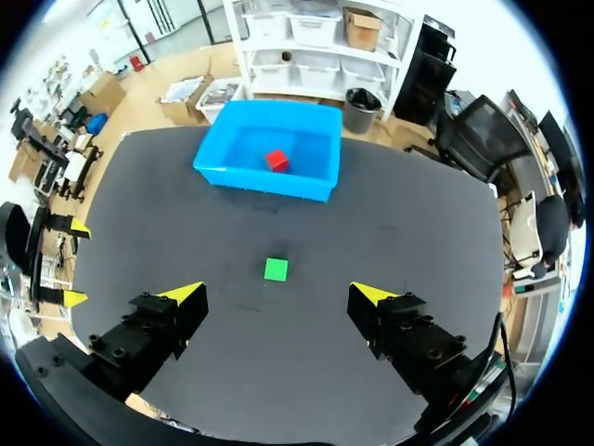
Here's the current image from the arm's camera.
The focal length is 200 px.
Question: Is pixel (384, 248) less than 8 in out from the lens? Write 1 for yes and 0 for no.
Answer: 0

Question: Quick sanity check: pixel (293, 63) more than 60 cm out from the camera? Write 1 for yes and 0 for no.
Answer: 1

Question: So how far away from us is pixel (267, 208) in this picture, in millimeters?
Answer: Roughly 325 mm.

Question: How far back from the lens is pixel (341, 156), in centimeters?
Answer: Roughly 35.2 cm from the viewpoint.

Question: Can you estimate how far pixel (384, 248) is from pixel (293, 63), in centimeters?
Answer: Close to 139.0 cm.

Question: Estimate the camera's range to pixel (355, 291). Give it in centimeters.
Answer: About 10.2 cm from the camera.

